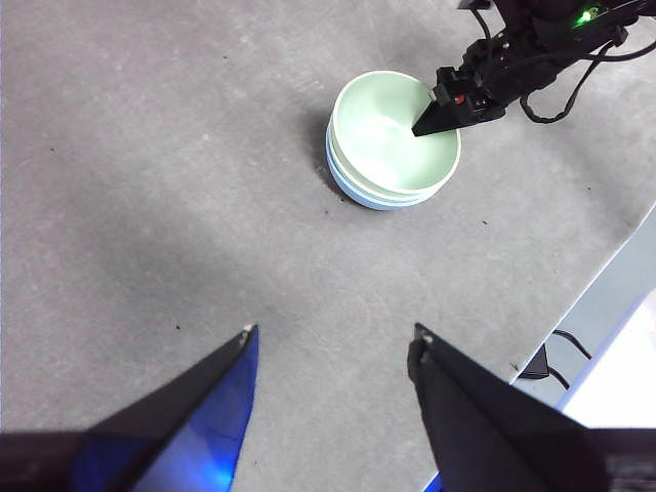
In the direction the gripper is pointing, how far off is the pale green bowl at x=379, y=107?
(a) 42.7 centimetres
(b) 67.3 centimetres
a
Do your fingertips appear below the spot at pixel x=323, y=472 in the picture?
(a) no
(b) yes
a
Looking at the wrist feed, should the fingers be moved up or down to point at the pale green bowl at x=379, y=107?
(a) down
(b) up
b
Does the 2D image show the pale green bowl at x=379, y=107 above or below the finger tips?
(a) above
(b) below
a
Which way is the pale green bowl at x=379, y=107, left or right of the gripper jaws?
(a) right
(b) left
a
